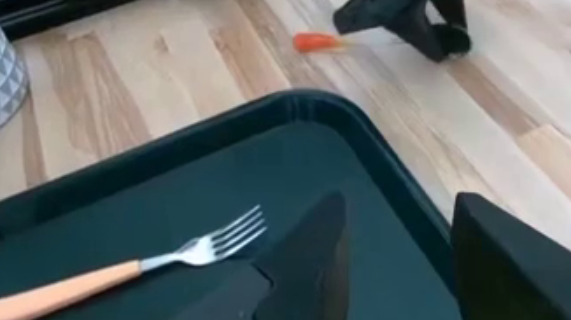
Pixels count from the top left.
Q: Find the distance between point (265, 163) and point (242, 147). (Unit: mm) Tell me briefly.
A: Looks like 27 mm.
Q: What's the range from the camera to point (265, 163)? (Unit: mm) Answer in a sentence.
A: I'd say 475 mm.
Q: Work out how far point (361, 235) is from the camera's viewpoint. (Unit: mm) Answer in a sentence.
A: Point (361, 235) sits about 417 mm away.
